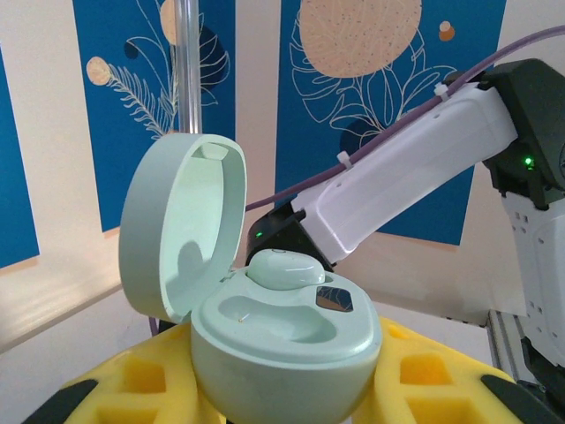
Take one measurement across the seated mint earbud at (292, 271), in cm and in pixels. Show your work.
Real size ≈ 2.2 cm
Opposite edges: (249, 265), (324, 277)
Size in the image = √((324 - 249)² + (277 - 265)²) = 76 px
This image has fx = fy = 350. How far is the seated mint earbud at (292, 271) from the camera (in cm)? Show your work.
Distance from the camera = focal length · real size / size in the image = 350 · 2.2 / 76 = 10.1 cm
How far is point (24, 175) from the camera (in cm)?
55.1
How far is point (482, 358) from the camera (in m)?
0.563
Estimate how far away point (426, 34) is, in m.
0.641
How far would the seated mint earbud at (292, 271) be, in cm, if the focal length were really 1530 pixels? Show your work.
Distance from the camera = focal length · real size / size in the image = 1530 · 2.2 / 76 = 44.3 cm
